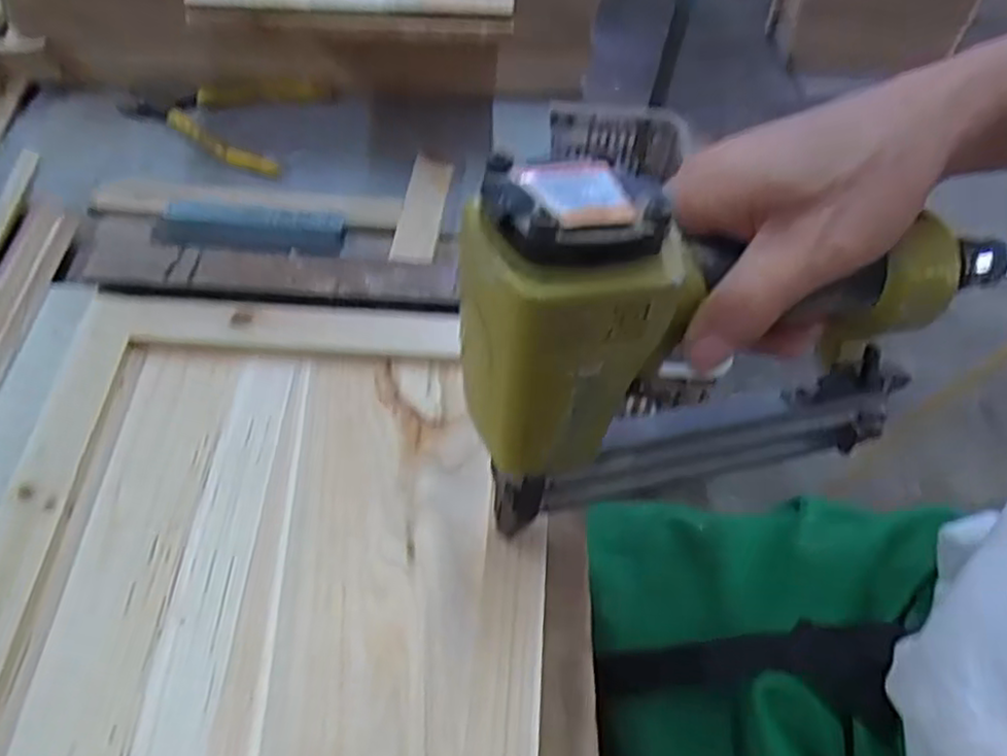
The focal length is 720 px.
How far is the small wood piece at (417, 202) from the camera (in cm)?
48.7
